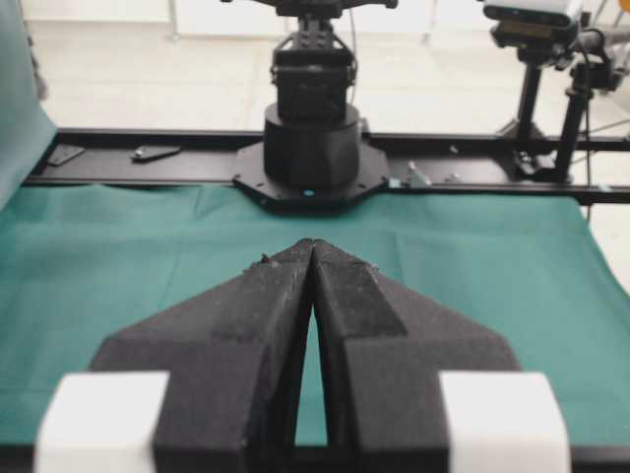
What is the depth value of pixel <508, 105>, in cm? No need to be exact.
Depth: 290 centimetres.

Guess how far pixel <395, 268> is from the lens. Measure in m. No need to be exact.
0.59 metres from the camera.

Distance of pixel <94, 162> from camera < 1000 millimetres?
Yes

